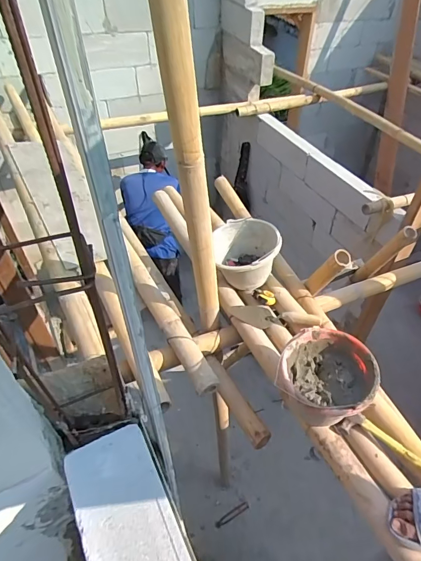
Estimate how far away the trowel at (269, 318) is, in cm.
120.5
